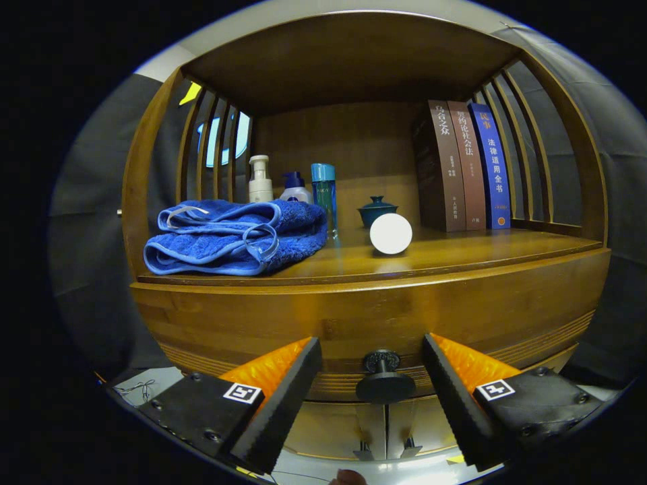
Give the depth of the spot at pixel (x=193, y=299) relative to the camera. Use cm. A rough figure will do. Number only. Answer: 16
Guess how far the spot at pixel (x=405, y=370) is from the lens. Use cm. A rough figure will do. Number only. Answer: 13
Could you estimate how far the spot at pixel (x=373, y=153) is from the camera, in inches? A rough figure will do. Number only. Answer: 18
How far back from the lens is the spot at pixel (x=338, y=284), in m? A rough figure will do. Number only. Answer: 0.14
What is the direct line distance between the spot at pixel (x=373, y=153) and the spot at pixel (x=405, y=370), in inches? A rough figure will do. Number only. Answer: 19
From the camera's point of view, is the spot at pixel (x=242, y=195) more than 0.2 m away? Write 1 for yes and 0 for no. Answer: 1
